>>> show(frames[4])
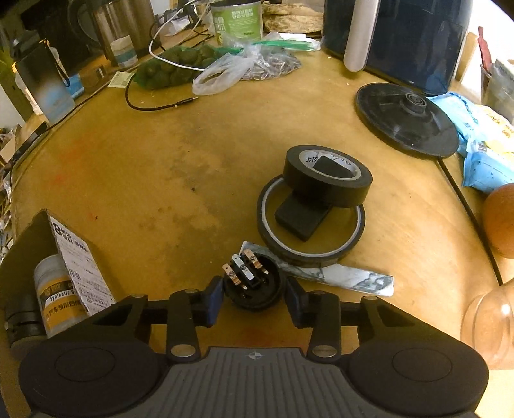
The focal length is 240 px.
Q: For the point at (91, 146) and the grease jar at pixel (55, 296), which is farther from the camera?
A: The point at (91, 146)
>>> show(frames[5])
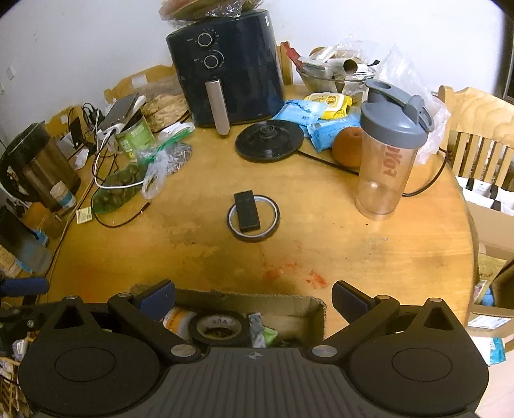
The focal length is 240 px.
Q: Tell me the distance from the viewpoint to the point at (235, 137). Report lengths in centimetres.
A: Around 55.4 cm
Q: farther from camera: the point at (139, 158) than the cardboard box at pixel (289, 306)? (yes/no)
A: Yes
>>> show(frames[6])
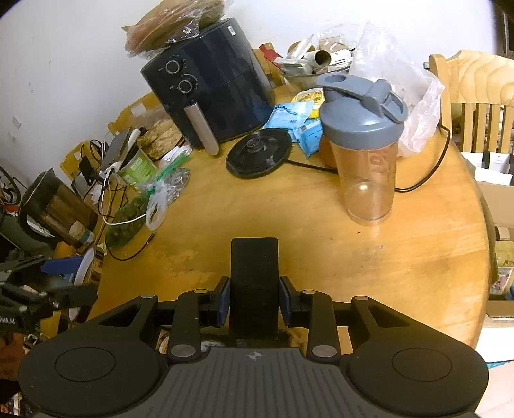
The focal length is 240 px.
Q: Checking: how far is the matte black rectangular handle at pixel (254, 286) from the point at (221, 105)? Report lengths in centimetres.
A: Around 48.4 cm
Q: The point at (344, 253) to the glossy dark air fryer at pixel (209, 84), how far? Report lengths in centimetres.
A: Around 43.5 cm
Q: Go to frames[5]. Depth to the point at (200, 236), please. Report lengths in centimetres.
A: Around 39.8 cm
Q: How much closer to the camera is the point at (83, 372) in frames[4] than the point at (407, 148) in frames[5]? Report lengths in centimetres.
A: 18.7 cm
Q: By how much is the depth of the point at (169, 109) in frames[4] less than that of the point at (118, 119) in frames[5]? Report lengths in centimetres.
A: 15.9 cm
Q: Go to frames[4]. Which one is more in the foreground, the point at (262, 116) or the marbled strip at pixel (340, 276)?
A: The marbled strip at pixel (340, 276)
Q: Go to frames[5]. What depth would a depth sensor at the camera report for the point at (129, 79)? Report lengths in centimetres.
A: Around 79.9 cm
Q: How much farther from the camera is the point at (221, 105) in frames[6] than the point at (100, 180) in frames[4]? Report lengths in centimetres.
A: 25.7 cm
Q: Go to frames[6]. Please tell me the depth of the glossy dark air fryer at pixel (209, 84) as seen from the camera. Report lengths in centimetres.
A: Around 45.6 cm
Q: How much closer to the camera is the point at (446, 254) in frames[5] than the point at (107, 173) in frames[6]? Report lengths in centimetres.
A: 22.7 cm
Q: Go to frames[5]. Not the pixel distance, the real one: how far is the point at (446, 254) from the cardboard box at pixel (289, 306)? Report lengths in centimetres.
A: Around 27.0 cm
